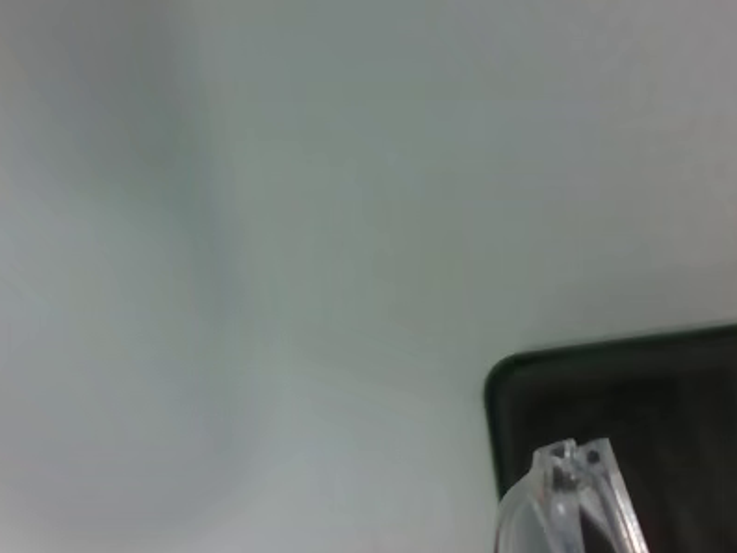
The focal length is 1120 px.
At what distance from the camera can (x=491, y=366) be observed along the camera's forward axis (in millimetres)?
269

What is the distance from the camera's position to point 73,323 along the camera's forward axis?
10.89 inches

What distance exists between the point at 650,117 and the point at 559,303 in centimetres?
5.1

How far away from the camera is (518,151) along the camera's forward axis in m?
0.278

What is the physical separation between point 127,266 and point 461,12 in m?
0.105

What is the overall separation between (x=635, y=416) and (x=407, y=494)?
2.21 inches

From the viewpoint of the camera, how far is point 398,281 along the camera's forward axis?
0.274 metres

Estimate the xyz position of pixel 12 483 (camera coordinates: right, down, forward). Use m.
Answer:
(-0.087, 0.050, 0.270)

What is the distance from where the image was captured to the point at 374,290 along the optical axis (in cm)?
27.4

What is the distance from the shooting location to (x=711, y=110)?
0.277 m

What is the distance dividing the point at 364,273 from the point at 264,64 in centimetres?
6.0

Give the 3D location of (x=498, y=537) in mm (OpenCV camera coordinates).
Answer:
(30, 60, 262)

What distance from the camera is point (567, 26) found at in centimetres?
28.3

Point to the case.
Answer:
[639,399]

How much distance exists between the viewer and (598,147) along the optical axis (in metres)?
0.277
